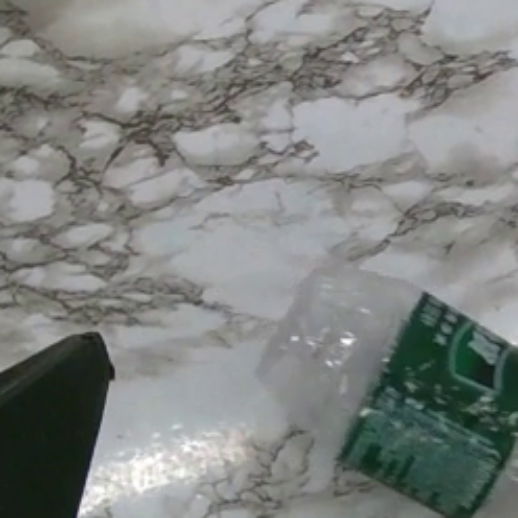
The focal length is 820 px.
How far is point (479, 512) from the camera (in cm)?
35.9
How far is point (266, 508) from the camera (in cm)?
34.9
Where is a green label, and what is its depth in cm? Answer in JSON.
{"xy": [439, 408], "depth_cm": 28.5}
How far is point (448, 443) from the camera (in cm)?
28.6
